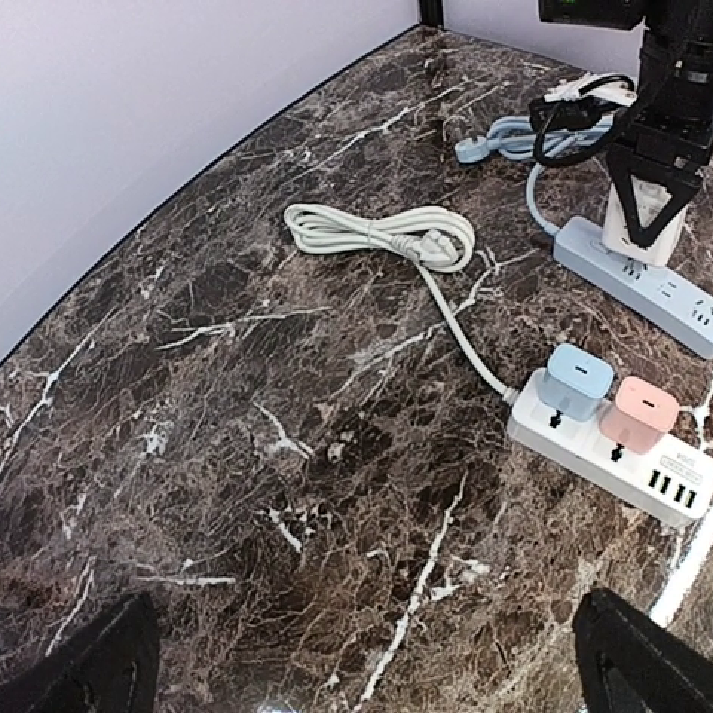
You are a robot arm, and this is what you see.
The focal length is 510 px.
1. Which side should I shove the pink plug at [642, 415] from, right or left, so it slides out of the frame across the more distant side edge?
right
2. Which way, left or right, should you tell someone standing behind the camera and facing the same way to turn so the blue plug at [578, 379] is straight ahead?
right
